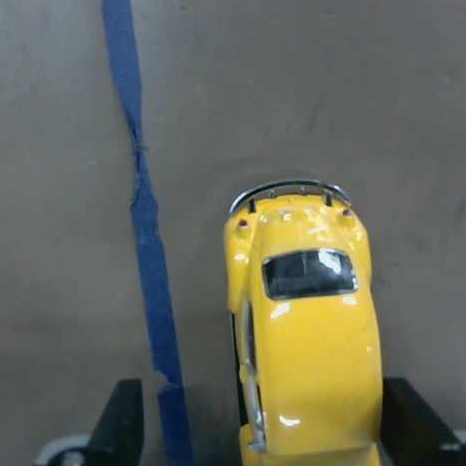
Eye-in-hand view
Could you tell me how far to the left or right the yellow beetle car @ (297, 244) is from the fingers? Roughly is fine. 1 cm right
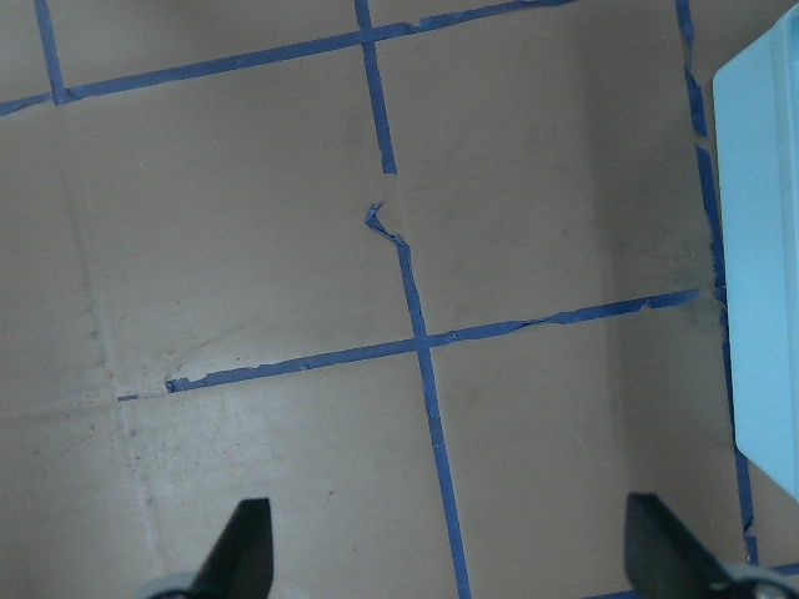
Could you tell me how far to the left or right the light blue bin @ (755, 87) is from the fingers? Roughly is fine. 22 cm right
